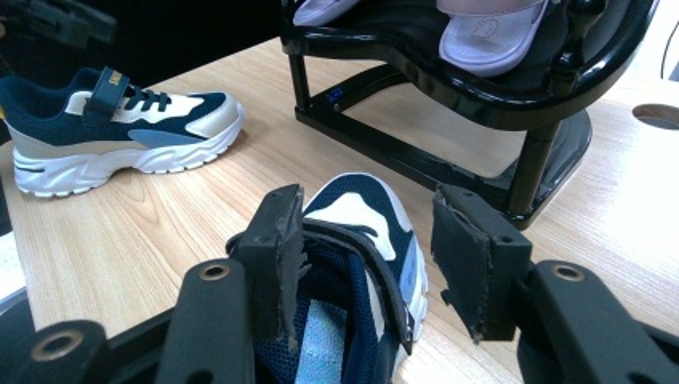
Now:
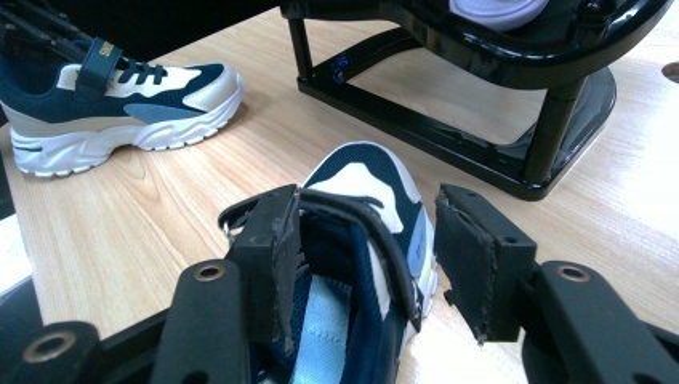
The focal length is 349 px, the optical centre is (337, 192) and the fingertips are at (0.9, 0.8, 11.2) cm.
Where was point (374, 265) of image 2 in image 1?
[370, 291]
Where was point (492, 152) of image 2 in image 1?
[479, 184]
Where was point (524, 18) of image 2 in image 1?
[505, 67]
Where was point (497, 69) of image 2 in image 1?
[481, 110]
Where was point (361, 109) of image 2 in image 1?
[355, 139]
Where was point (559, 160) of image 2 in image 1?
[540, 193]
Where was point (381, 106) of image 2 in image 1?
[375, 137]
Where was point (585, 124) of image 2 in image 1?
[564, 159]
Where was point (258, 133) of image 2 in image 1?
[256, 160]
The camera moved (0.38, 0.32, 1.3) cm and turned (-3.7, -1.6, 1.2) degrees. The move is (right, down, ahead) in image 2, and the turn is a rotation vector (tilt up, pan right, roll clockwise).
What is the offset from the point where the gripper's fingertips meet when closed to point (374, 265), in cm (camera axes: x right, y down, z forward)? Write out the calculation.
Match in image 1: (370, 291)
Lens distortion: small
Without the rotation = (370, 291) rotated by (3.7, 1.6, -1.2) degrees = (381, 267)
Shift in x = 381 - 374 = 7 px, too small to triangulate
Depth by eye ≈ 10.3 cm
Right of the camera = (x - centre x) * depth / focal length = (374 - 337) * 10.3 / 349 = 1.1 cm
Down from the camera = (y - centre y) * depth / focal length = (265 - 192) * 10.3 / 349 = 2.2 cm
Offset = (right, down, depth) - fingertips = (1.1, 2.2, 10.3) - (0.9, 0.8, 11.2) = (0.2, 1.4, -0.9) cm
Is that point where the fingertips would close? yes
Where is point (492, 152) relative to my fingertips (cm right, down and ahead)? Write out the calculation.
Match in image 1: (479, 184)
Lens distortion: small
Without the rotation = (479, 184) rotated by (3.7, 1.6, -1.2) degrees = (491, 158)
Shift in y = 158 - 152 = 6 px, too small to triangulate
Depth by eye ≈ 25.8 cm
Right of the camera = (x - centre x) * depth / focal length = (492 - 337) * 25.8 / 349 = 11.5 cm
Down from the camera = (y - centre y) * depth / focal length = (152 - 192) * 25.8 / 349 = -3.0 cm
Offset = (right, down, depth) - fingertips = (11.5, -3.0, 25.8) - (0.9, 0.8, 11.2) = (10.6, -3.8, 14.6) cm
Is that point where the fingertips would close? no
